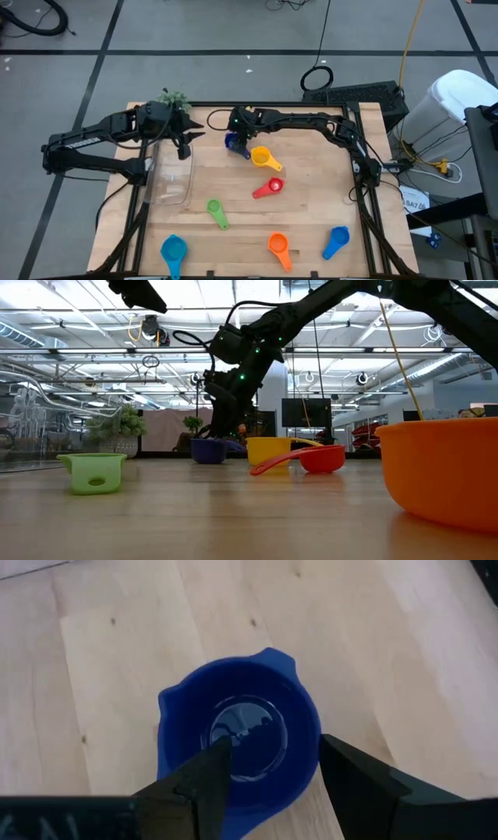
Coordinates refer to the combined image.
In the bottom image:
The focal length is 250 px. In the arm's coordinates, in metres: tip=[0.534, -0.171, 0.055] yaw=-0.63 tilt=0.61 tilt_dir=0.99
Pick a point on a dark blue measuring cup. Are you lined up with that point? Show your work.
Dark blue measuring cup: pixel (242, 735)
Going straight down, the gripper lands at: (271, 750)
Gap right in the picture ~ -0.017 m
Gap up in the picture ~ 0.008 m
Picture right, in the arm's axes = (cos(yaw), sin(yaw)) = (cos(-0.63), sin(-0.63)) = (0.808, -0.589)
Picture up, in the arm's axes = (-sin(yaw), cos(yaw)) = (0.589, 0.808)
Move = gap right * picture right + gap up * picture up = -0.017 * (0.808, -0.589) + 0.008 * (0.589, 0.808) = (-0.009, 0.016) m
Goal = tip + move = (0.534, -0.171) + (-0.009, 0.016) = (0.525, -0.155) m
Distance to move = sqrt((-0.009)**2 + 0.016**2) = 0.018 m
Lined up (within 0.02 m)? 0.018 < 0.02, so yes
